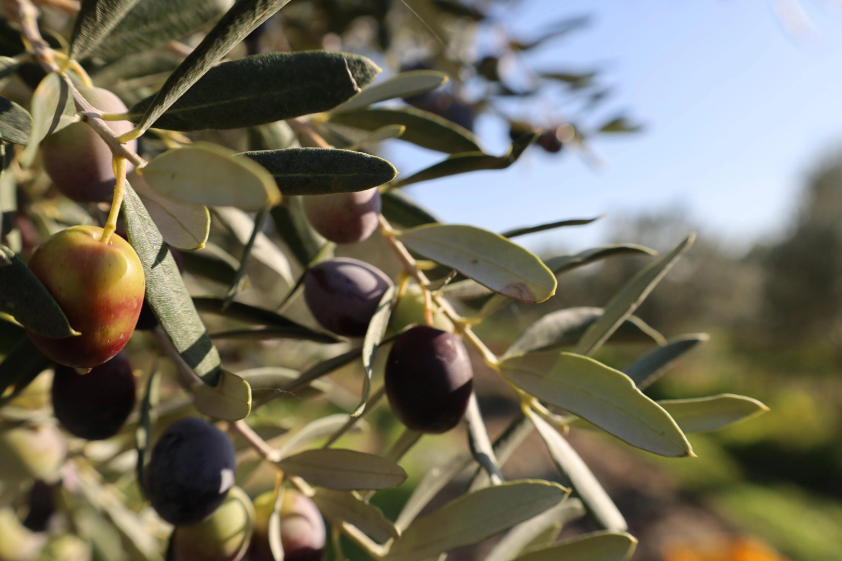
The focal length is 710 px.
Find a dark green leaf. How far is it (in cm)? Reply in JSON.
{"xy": [170, 292], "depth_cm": 11.7}
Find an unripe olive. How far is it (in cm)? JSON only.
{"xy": [89, 293], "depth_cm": 10.4}
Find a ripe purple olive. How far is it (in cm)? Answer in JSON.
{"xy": [86, 152], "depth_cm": 13.2}
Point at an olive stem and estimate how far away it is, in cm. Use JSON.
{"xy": [116, 199], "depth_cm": 10.7}
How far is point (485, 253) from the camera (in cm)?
14.6
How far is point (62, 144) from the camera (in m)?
0.13
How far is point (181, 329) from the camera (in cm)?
11.7
